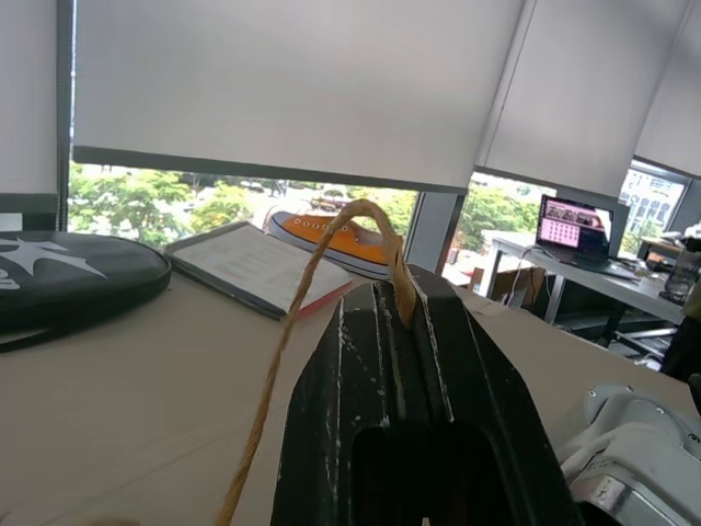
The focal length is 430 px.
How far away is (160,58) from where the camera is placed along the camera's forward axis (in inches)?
24.76

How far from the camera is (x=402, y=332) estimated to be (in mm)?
71

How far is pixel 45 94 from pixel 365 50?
0.589 m

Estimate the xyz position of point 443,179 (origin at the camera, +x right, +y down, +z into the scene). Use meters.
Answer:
(0.255, -0.235, 1.204)

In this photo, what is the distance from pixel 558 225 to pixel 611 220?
17.0cm

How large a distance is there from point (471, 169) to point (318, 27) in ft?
2.132

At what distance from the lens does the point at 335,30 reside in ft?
2.720

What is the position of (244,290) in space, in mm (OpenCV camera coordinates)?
(-135, 35, 556)

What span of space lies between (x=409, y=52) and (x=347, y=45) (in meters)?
0.168

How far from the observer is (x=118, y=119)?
619 mm

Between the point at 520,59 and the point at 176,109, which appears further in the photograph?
the point at 520,59

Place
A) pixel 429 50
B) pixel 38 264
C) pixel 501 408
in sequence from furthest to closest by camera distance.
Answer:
pixel 429 50 > pixel 38 264 > pixel 501 408

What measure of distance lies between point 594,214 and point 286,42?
1.098 meters

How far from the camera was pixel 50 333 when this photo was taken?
1.305ft

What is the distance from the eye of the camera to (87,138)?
60.3cm

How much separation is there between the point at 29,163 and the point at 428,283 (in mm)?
626

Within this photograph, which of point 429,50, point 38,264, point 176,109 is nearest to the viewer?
point 38,264

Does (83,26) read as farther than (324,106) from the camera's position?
No

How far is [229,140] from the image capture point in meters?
0.754

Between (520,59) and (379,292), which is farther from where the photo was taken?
(520,59)

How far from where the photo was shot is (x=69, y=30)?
511 millimetres

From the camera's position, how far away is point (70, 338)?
0.409 metres

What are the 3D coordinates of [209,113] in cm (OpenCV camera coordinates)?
(-23.3, -25.0, 71.6)
